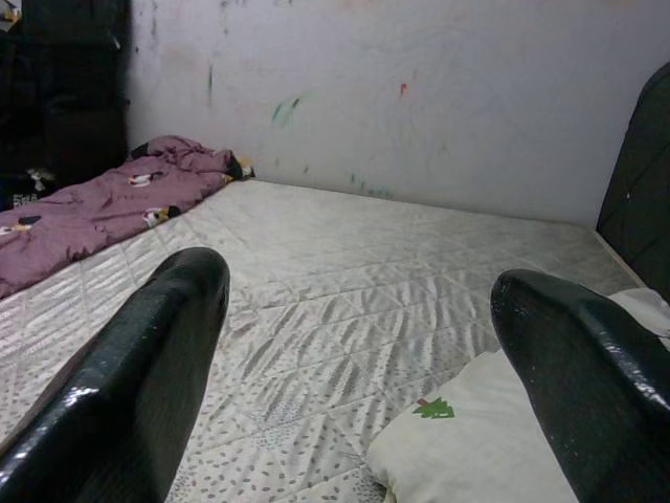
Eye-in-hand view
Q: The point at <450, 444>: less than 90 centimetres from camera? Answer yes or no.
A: yes
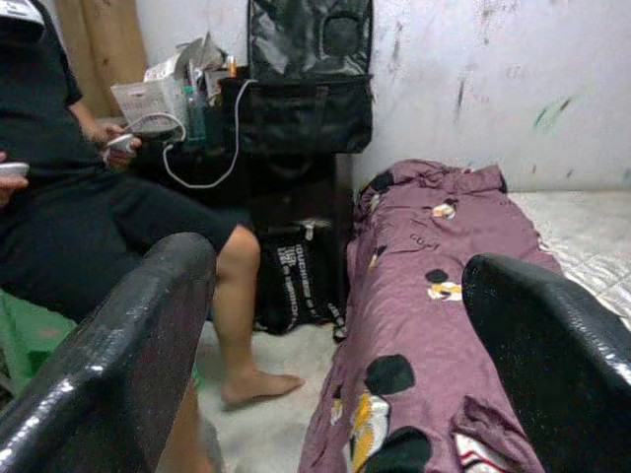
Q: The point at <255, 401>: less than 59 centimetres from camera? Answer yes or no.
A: no
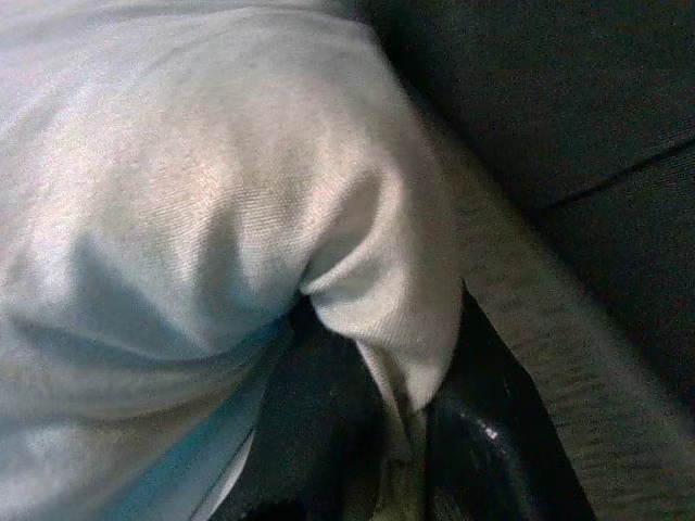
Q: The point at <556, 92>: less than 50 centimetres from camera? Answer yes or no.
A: yes
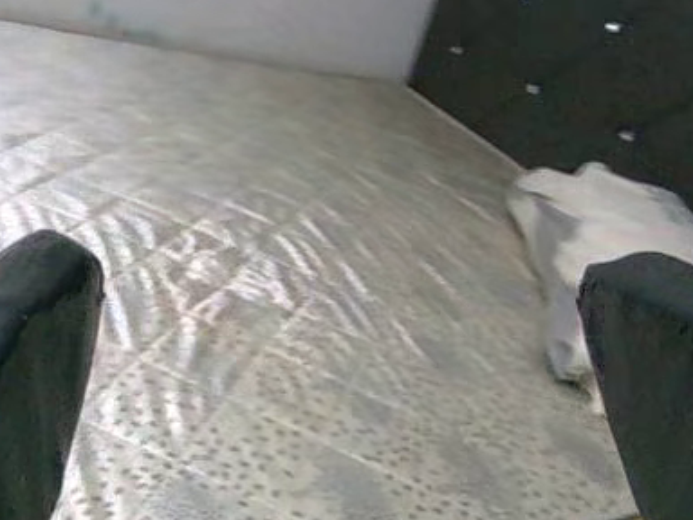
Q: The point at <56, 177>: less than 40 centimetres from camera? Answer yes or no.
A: no
